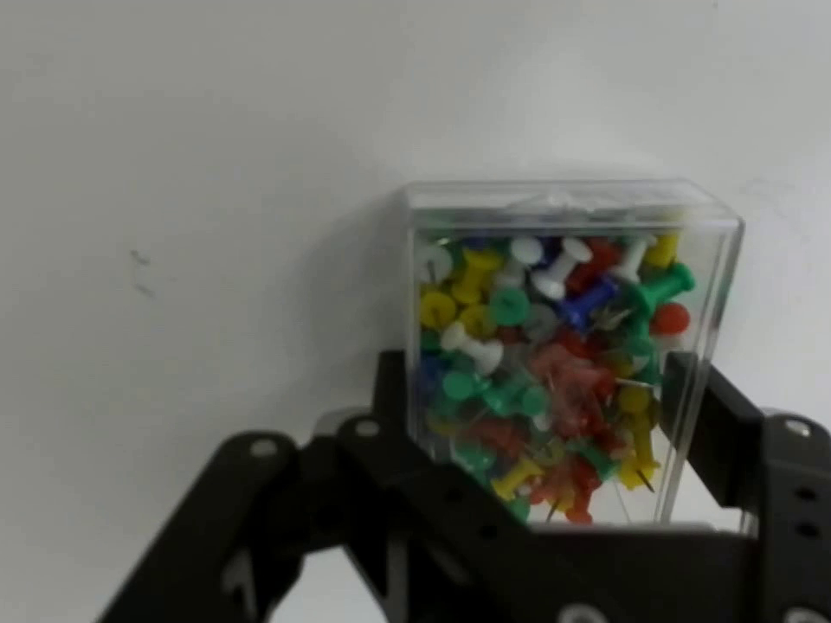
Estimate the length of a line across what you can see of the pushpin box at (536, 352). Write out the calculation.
Real size ~ 7.3 cm
Edges: (408, 354), (711, 351)
Size in the image = sqrt((711 - 408)**2 + (354 - 351)**2) = 303 px
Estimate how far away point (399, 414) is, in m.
0.131
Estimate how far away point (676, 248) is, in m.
0.136
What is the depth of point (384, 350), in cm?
16.6
